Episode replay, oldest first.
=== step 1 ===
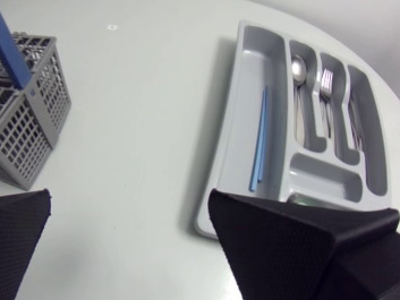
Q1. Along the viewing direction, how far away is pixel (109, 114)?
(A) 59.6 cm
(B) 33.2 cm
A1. B

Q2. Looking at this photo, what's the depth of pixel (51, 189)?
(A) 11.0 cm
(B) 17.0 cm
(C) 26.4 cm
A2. C

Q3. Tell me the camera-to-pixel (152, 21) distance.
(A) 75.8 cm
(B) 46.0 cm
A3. B

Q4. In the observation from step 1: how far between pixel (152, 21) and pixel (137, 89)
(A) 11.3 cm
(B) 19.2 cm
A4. B

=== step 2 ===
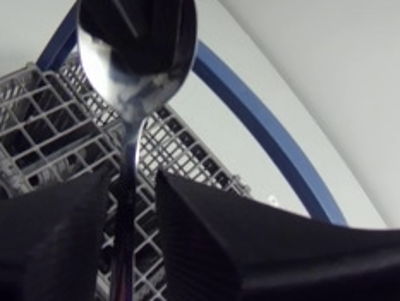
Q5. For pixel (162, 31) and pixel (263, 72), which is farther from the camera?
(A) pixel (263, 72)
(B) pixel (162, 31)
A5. A

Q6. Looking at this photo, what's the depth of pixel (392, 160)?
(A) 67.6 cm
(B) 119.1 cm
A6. A

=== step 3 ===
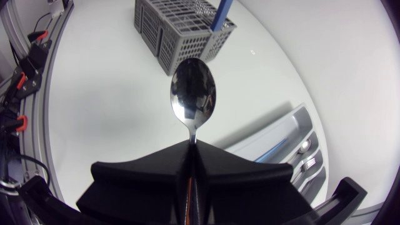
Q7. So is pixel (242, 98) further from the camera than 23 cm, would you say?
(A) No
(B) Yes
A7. B

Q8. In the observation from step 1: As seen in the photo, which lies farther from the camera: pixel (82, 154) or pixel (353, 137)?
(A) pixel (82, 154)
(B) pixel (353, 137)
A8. B

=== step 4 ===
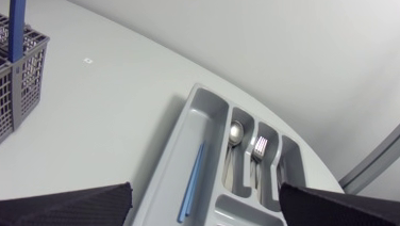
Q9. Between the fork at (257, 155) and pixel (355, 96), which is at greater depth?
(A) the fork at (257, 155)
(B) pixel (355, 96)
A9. B

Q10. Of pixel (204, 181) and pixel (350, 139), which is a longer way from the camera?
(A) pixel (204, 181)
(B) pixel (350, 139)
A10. B

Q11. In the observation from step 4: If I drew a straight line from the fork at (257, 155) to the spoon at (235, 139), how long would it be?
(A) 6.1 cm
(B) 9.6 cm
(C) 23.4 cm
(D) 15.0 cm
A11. A

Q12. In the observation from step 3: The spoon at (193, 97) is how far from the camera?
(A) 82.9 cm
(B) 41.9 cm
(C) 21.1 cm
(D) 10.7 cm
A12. D

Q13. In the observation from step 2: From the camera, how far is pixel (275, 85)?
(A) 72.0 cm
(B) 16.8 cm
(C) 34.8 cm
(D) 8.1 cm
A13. A

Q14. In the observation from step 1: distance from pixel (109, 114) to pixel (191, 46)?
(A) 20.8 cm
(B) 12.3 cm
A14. A

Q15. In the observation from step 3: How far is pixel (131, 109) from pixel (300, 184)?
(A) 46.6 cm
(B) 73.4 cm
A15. A

